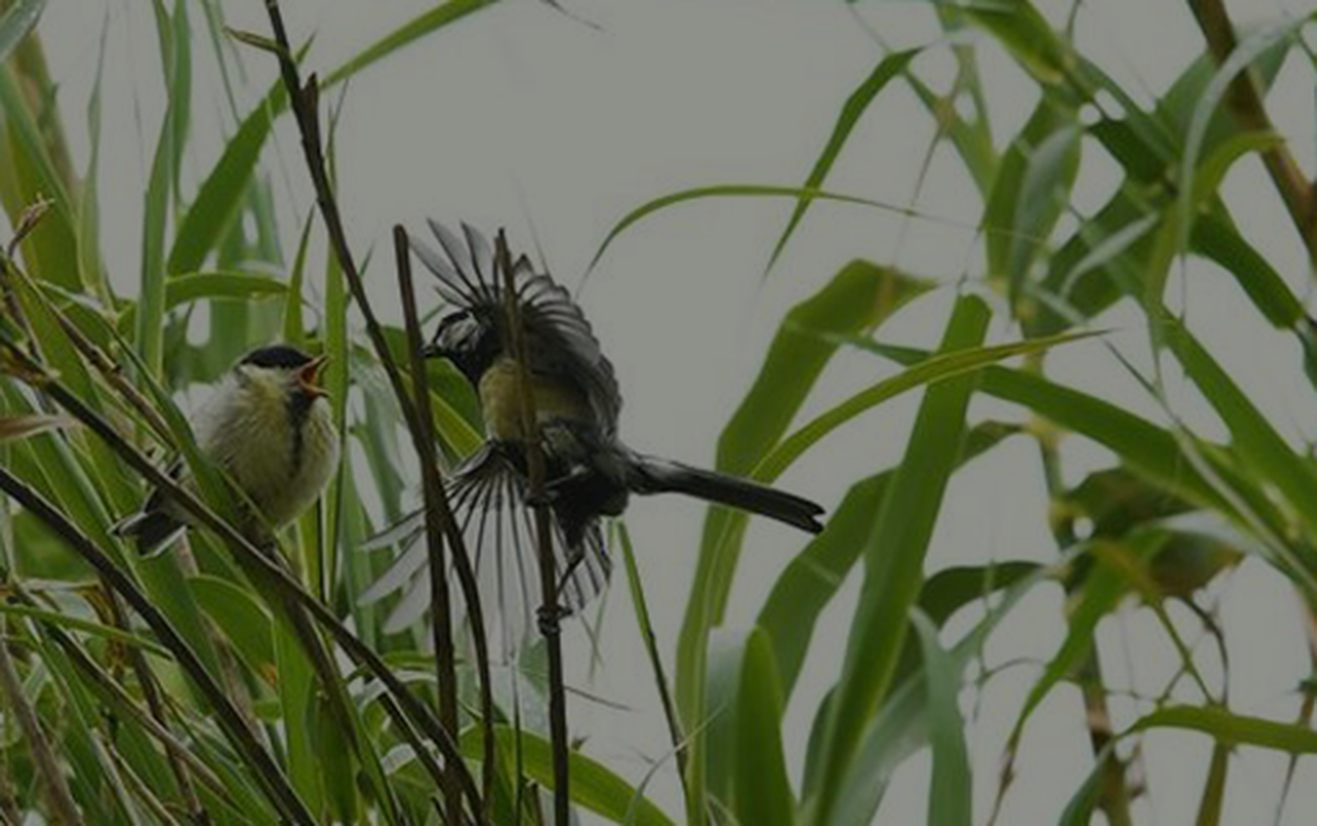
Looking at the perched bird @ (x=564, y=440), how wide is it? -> 12.0 centimetres.
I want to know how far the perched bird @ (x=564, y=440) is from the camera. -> 116.3 centimetres.
